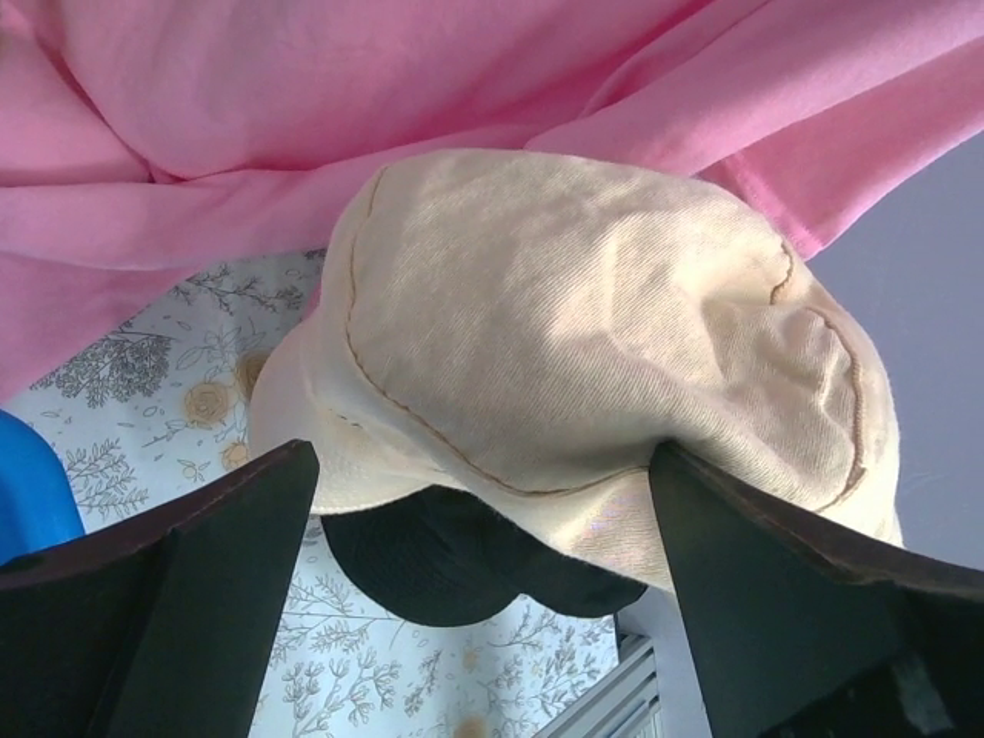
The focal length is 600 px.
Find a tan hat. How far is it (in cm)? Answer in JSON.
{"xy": [615, 339], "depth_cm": 13.6}
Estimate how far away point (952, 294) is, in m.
0.504
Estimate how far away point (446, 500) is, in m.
0.285
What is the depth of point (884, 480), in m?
0.146
